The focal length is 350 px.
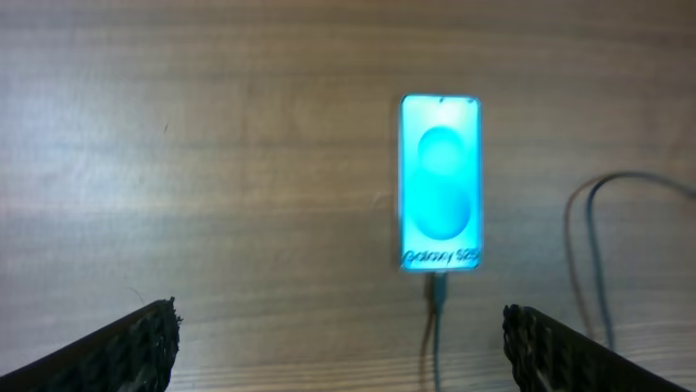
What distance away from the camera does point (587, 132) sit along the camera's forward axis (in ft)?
1.066

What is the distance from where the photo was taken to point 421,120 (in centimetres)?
28.9

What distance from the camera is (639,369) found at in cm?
6.2

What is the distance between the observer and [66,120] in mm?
254

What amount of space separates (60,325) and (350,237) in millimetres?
221

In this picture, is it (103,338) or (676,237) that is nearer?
(103,338)

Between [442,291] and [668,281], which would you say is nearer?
[442,291]

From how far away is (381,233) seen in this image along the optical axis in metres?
0.291

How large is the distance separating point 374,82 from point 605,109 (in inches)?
8.80

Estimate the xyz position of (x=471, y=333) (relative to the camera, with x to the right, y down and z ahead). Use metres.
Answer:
(0.107, 0.118, 0.305)

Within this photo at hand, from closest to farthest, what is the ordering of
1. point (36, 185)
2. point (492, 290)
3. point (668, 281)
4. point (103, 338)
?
point (103, 338), point (36, 185), point (492, 290), point (668, 281)

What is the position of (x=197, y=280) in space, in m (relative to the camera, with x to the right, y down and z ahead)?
(-0.115, 0.063, 0.268)

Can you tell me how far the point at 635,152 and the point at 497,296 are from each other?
7.69 inches

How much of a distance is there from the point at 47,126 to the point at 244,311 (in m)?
0.197

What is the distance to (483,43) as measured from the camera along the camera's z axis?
12.15 inches

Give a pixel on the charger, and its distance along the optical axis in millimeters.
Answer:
[436, 293], 297 millimeters

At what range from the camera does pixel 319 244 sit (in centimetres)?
28.3

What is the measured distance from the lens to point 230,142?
273 millimetres
